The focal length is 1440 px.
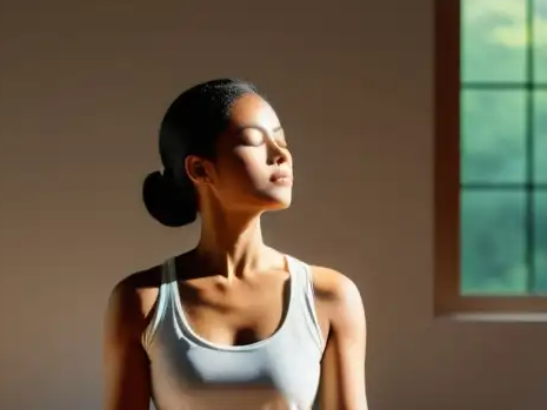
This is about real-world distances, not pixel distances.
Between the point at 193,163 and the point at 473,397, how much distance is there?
1536mm

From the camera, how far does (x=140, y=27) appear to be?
159 inches

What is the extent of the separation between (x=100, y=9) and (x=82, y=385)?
1.05m

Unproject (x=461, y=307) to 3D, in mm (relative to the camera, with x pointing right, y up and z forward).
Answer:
(542, -295, 4137)

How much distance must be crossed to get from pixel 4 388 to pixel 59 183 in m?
0.59

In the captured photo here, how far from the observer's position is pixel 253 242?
2856mm

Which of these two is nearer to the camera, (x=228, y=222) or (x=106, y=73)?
(x=228, y=222)

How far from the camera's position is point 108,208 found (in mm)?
4011

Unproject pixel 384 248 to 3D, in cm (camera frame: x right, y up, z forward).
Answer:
(31, -12, 402)

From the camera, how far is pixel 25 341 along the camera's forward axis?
3.99m

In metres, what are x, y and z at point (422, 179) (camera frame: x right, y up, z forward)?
(0.42, 0.07, 4.04)

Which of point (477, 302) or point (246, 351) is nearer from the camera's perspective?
point (246, 351)

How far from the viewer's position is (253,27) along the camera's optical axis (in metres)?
4.05

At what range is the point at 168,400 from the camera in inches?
107

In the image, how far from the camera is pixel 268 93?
406cm

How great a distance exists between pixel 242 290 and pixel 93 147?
4.34 ft

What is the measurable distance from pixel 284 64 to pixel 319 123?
0.64 ft

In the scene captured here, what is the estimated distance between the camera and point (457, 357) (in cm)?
400

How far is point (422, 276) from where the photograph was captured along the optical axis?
158 inches

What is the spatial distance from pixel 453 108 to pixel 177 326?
1664 mm

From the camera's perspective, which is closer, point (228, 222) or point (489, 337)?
point (228, 222)
